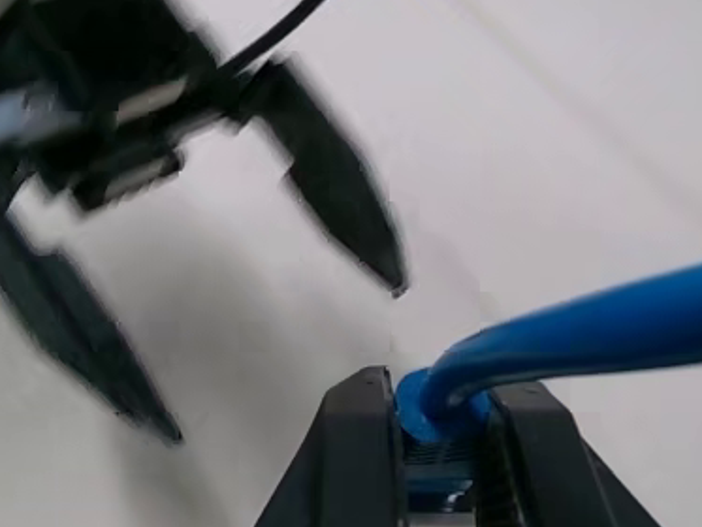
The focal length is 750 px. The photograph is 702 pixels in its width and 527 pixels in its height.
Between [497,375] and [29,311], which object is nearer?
[497,375]

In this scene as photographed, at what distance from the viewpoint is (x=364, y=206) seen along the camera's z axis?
0.21 meters

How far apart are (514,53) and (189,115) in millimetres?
338

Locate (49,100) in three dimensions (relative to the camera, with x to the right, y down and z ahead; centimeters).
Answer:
(-6.8, -3.7, 17.2)

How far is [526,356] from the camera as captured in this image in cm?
5.9

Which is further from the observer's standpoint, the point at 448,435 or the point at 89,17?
the point at 89,17

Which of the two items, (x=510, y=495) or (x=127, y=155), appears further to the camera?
(x=127, y=155)

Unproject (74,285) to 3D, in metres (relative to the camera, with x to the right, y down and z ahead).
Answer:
(-0.066, 0.006, 0.179)

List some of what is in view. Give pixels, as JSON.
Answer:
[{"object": "light-blue cable", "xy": [659, 311]}]

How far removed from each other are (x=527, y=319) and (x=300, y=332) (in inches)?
8.52

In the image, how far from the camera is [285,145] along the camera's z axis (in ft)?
0.70

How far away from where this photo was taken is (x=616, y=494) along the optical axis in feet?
0.22

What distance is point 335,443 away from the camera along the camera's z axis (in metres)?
0.07

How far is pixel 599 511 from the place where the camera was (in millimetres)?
66

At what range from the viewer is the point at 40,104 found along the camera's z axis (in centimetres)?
17.3

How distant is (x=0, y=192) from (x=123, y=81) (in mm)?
39

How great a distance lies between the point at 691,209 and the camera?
350 millimetres

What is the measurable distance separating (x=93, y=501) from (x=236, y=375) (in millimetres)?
63
